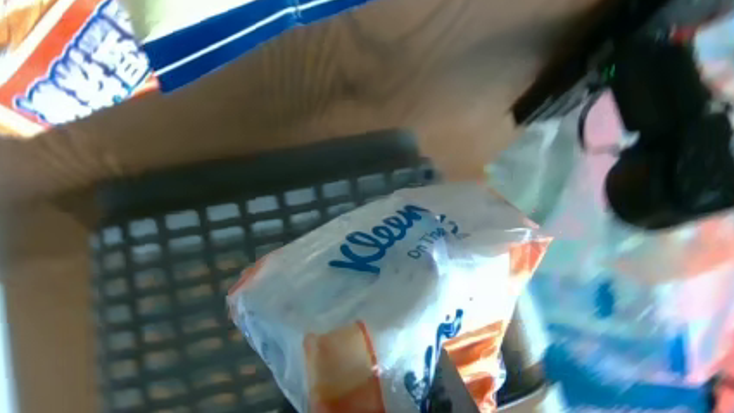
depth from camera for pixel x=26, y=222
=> 55.3 centimetres
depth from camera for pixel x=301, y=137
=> 51.8 centimetres
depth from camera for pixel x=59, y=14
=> 18.5 centimetres
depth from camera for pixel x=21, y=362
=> 83.6 centimetres
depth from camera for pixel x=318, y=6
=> 17.7 centimetres
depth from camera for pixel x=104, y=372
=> 44.9 centimetres
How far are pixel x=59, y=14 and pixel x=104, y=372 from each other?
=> 34.7 centimetres
